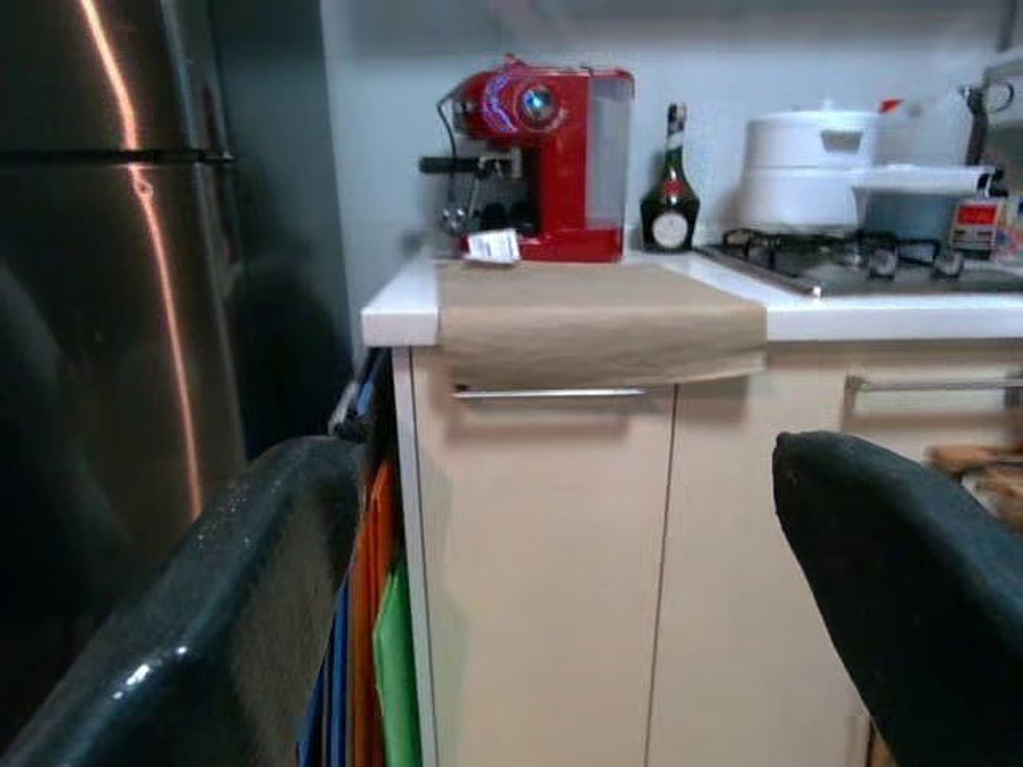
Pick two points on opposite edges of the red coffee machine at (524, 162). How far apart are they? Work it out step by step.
Actual size ≈ 24.1 cm
Opposite edges: (519, 239), (531, 66)
Apparent size = √((531 − 519)² + (239 − 66)²) = 173 px
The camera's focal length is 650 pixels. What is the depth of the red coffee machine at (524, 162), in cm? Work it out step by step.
Depth = focal length × actual size / apparent size = 650 × 24.1 / 173 = 90.5 cm
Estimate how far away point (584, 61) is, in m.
1.099
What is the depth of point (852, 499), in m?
0.082
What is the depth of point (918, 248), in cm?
94.2
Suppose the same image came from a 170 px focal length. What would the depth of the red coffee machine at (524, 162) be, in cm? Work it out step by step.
Depth = focal length × actual size / apparent size = 170 × 24.1 / 173 = 23.7 cm
